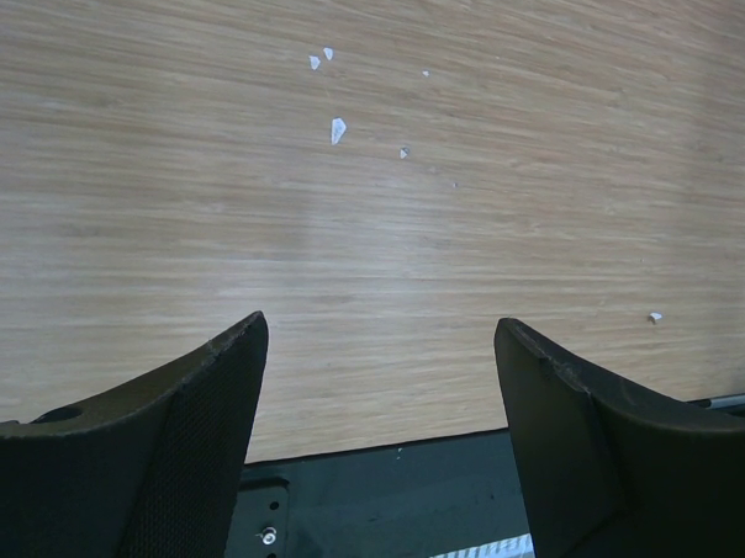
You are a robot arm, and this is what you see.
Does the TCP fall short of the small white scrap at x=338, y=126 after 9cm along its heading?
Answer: yes
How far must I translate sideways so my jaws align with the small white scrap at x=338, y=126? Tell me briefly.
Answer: Looks like 3.1cm left.
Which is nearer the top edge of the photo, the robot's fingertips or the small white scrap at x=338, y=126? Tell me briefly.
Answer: The small white scrap at x=338, y=126 is closer to the top edge than the robot's fingertips.
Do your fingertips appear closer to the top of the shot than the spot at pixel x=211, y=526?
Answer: Yes.
